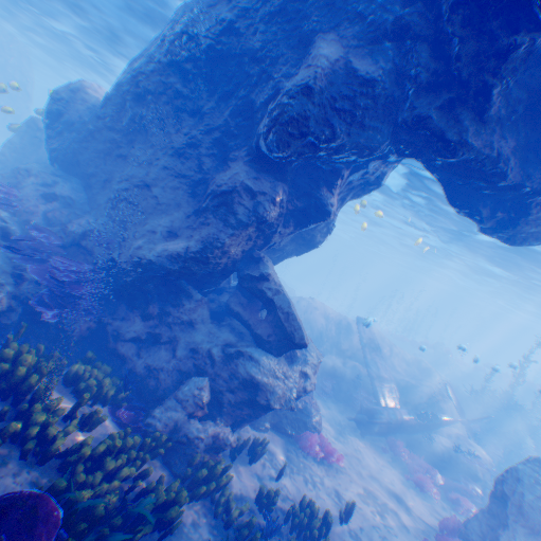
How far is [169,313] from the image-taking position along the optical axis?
10249 millimetres

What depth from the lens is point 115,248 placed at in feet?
36.9

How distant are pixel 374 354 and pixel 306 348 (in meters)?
10.8

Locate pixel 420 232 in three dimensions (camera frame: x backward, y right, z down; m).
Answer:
(-31.97, 14.66, -3.67)

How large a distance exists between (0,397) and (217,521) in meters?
5.04

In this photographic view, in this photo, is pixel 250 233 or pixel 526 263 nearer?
pixel 250 233

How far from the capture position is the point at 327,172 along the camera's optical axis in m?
10.1

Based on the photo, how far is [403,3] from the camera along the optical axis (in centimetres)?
752

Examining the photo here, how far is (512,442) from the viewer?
21925 mm

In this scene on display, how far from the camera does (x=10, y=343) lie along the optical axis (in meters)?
7.55

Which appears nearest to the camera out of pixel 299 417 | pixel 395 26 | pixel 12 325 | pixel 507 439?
pixel 395 26

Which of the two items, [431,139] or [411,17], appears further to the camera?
[431,139]

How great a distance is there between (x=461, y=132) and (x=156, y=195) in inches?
347

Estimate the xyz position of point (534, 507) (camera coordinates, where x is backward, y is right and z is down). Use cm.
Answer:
(-915, 766, 689)

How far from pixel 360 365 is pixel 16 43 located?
149 ft

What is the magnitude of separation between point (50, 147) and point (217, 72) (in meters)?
8.31

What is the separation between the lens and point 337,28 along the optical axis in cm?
834

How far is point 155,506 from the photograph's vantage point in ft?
20.2

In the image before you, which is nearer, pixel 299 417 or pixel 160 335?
pixel 160 335

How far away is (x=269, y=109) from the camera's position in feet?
27.2

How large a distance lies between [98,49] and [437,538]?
1322 inches

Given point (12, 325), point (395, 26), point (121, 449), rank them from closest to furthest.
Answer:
point (121, 449) < point (395, 26) < point (12, 325)

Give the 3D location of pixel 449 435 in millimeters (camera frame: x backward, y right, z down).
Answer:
(-18085, 10046, 9261)
